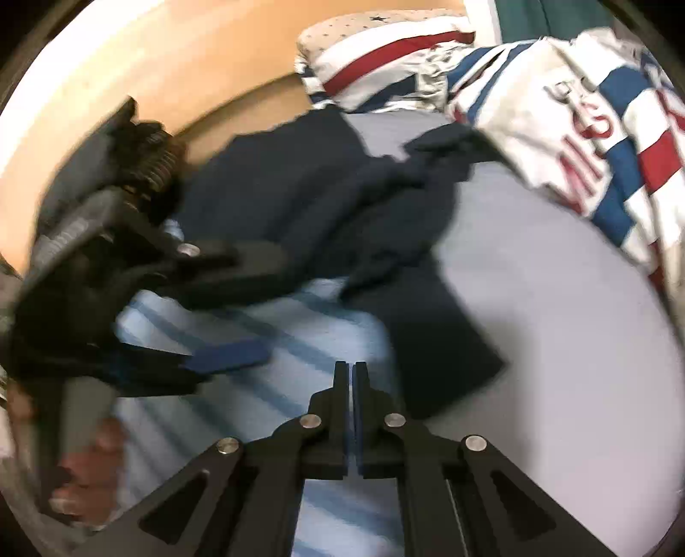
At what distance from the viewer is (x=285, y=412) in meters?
0.158

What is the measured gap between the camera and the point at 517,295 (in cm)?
15.5

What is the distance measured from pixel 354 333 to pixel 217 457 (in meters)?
0.127

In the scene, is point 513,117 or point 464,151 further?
point 464,151

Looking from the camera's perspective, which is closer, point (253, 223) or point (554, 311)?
point (554, 311)

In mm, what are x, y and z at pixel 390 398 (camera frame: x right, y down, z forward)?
(19, 40, 97)

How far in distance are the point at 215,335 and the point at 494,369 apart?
214mm

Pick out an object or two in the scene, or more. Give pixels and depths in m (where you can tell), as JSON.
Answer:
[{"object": "dark navy garment", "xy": [343, 202], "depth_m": 0.215}, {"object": "matching pillow", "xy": [385, 64]}, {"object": "light blue striped garment", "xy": [300, 334], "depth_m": 0.188}, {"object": "bed", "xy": [557, 343], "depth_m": 0.128}]

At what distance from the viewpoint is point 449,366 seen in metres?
0.145

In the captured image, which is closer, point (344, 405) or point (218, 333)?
point (344, 405)

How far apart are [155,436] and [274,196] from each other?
0.851 feet

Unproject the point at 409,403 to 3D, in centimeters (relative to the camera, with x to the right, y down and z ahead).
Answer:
(4.0, 6.1, 14.0)

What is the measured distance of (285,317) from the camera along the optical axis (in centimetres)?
20.0

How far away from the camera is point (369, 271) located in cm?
19.0

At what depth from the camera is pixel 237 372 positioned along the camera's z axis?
0.603ft

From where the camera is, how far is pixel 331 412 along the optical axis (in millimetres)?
88

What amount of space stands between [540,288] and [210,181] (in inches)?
15.47

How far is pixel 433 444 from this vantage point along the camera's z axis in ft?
0.222
